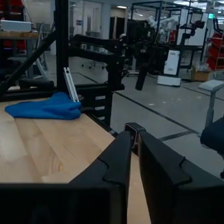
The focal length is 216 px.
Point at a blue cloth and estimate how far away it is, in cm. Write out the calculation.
Location: (45, 109)
Edges: (15, 104), (81, 106)
Size in pixels = √((81 - 15)² + (106 - 104)²) = 66 px
Actual size ≈ 21.0 cm
Depth = focal length · actual size / size in pixels = 216 · 21.0 / 66 = 68.7 cm
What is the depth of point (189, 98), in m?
4.12
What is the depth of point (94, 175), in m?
0.06
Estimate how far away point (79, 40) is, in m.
0.95
